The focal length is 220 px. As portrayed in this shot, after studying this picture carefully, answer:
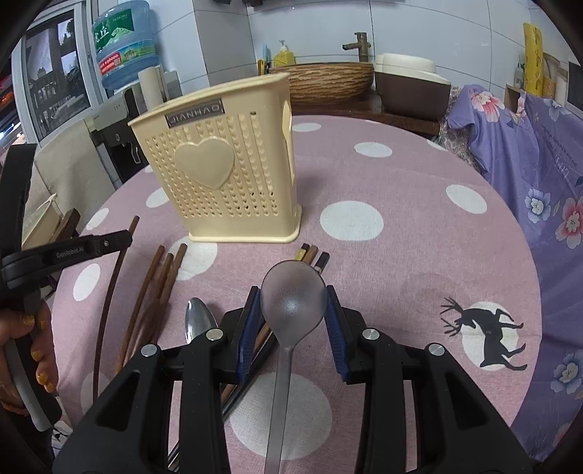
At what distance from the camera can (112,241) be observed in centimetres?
15.8

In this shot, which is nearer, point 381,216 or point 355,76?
point 381,216

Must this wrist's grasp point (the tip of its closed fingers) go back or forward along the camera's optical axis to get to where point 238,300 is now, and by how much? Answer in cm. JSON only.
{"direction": "forward", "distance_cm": 5.8}

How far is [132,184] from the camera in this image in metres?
0.42

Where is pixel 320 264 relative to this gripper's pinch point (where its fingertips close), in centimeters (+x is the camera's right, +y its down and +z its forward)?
(2.4, -1.0, 7.2)

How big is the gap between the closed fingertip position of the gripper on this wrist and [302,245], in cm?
10.0

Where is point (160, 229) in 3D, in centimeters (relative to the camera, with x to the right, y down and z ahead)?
(-18.6, -0.9, 27.7)

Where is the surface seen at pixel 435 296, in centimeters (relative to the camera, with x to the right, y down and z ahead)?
(12.5, 5.4, 16.2)

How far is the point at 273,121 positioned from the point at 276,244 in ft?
0.41

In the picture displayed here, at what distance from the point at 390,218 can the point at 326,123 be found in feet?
1.17

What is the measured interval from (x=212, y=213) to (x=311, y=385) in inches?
7.11

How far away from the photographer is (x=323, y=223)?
244mm

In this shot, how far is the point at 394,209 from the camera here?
24.7 cm

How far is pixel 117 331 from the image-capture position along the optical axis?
167 millimetres

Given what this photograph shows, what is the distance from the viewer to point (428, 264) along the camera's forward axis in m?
0.19

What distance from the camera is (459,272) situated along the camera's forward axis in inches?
6.79

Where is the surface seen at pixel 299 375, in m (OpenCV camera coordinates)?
(0.005, 0.099, 0.137)

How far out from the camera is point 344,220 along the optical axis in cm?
24.3

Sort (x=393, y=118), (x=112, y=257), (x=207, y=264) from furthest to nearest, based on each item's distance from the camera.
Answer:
(x=393, y=118) > (x=112, y=257) > (x=207, y=264)

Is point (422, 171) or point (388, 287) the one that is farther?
point (422, 171)

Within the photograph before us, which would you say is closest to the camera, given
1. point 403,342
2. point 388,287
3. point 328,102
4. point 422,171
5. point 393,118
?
point 403,342

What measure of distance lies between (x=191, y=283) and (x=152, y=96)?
0.71 m

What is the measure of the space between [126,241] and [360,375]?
8.85 inches

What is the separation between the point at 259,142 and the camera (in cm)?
15.5

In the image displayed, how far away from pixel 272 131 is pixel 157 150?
0.11 m

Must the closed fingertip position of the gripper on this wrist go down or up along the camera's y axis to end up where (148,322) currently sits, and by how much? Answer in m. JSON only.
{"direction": "down", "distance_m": 0.041}

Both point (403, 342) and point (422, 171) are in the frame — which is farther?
point (422, 171)
